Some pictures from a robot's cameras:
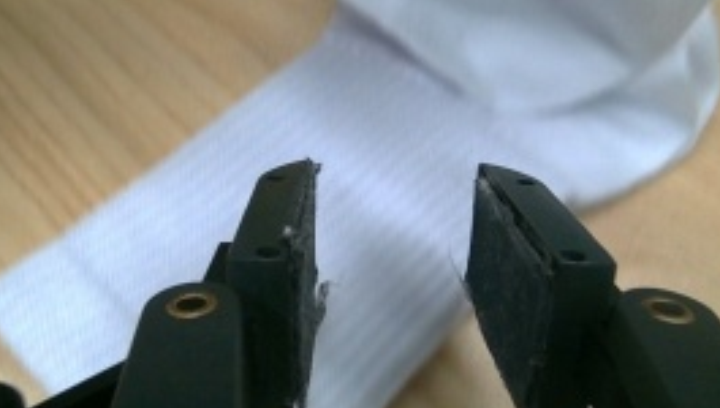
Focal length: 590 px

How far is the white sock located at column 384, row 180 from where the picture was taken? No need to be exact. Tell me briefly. Estimated at 14 cm.
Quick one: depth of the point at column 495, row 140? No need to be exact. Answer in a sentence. I'd estimate 14 cm.
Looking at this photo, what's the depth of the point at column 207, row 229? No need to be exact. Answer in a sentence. That's 13 cm.
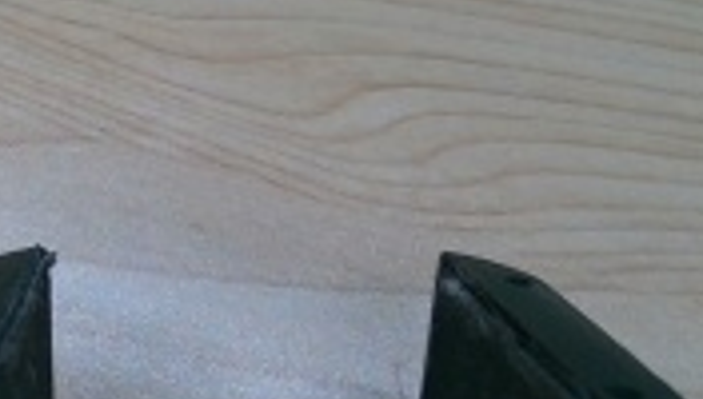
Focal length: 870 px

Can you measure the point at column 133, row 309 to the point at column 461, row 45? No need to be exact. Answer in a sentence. I'd say 7 cm.
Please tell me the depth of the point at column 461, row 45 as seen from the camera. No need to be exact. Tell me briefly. Estimated at 15 cm.
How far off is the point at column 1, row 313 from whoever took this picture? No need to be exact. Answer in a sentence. It's 8 cm away.
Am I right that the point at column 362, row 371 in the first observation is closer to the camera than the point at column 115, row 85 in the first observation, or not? Yes
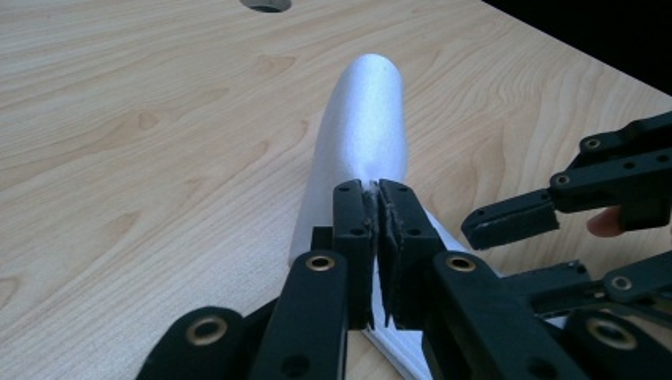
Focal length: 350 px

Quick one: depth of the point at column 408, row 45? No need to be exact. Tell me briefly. Roughly 33 cm from the viewpoint.
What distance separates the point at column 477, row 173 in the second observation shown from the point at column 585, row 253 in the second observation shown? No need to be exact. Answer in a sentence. It's about 2 cm.
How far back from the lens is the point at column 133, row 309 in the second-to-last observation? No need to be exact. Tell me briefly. Somewhere near 12 cm.
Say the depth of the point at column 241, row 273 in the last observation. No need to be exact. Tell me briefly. About 16 cm.
